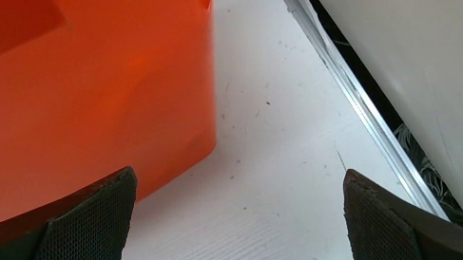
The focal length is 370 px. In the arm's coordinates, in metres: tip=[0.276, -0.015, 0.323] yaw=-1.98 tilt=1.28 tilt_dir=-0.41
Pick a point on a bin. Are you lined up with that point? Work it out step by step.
Bin: pixel (73, 46)
Going straight down, the gripper lands at: (245, 251)
Gap right in the image ≈ -0.078 m
Gap up in the image ≈ 0.062 m
Image right, in the arm's axes = (cos(yaw), sin(yaw)) = (cos(-1.98), sin(-1.98)) = (-0.398, -0.917)
Image up, in the arm's axes = (-sin(yaw), cos(yaw)) = (0.917, -0.398)
Move = gap right × image right + gap up × image up = -0.078 × (-0.398, -0.917) + 0.062 × (0.917, -0.398) = (0.088, 0.047) m
New position = tip + move = (0.276, -0.015) + (0.088, 0.047) = (0.364, 0.032) m
Length of the move = √(0.088² + 0.047²) = 0.100 m
Lined up (within 0.02 m)? 0.100 ≥ 0.02, so no
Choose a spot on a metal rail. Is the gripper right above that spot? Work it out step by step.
Metal rail: pixel (349, 83)
Going straight down, the gripper lands at: (245, 251)
Gap right in the image ≈ 0.145 m
Gap up in the image ≈ 0.233 m
Image right, in the arm's axes = (cos(yaw), sin(yaw)) = (cos(-1.98), sin(-1.98)) = (-0.398, -0.917)
Image up, in the arm's axes = (-sin(yaw), cos(yaw)) = (0.917, -0.398)
Move = gap right × image right + gap up × image up = 0.145 × (-0.398, -0.917) + 0.233 × (0.917, -0.398) = (0.156, -0.226) m
New position = tip + move = (0.276, -0.015) + (0.156, -0.226) = (0.432, -0.241) m
Length of the move = √(0.156² + (-0.226)²) = 0.275 m
Lined up (within 0.02 m)? 0.275 ≥ 0.02, so no
